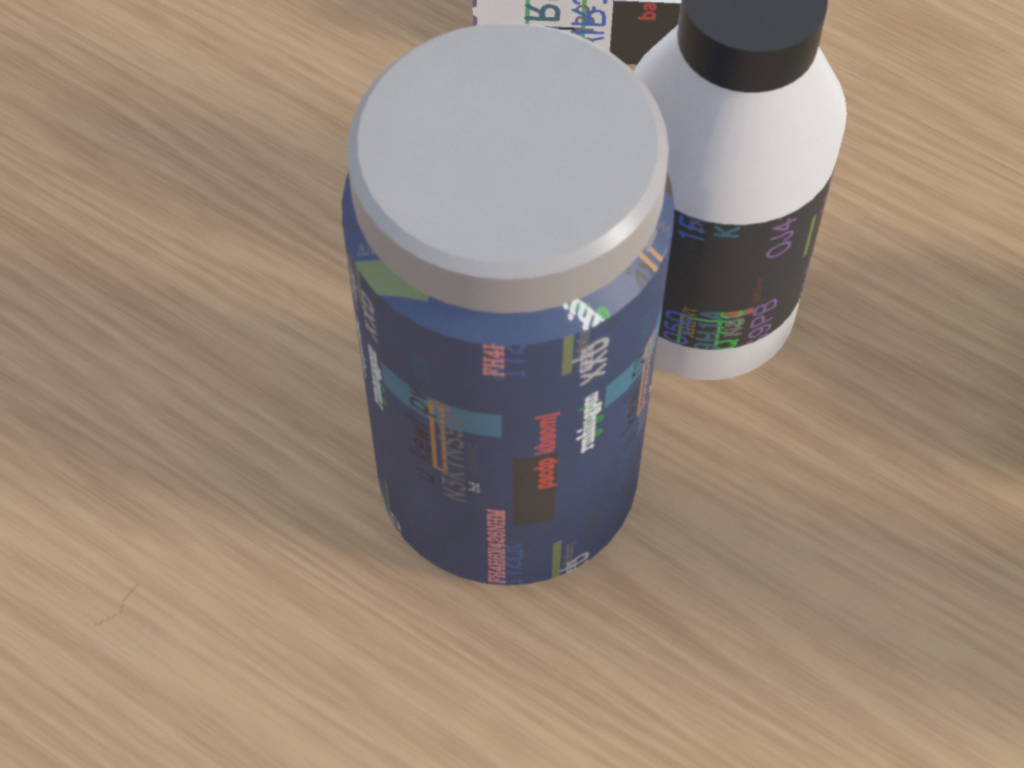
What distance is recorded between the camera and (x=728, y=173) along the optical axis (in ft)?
1.245

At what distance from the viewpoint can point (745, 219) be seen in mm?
390

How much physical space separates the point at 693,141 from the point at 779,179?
2.1cm

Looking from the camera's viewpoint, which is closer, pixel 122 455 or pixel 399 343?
pixel 399 343

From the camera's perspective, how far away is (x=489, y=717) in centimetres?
40.6

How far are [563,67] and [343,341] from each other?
14.6 cm

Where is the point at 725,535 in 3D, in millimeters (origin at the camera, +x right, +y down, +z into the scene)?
(52, 37, 429)

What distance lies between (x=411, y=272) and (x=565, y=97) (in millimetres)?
44

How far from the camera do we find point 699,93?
14.68 inches

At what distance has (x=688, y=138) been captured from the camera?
379 millimetres

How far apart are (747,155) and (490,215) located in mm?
86

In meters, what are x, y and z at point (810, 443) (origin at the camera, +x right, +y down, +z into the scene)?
(0.075, 0.015, 0.442)

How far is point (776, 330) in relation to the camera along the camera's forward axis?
0.442 m

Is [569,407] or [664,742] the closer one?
[569,407]

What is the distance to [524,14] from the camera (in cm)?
48.6

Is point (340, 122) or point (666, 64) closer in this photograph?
point (666, 64)

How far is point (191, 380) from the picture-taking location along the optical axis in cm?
45.1
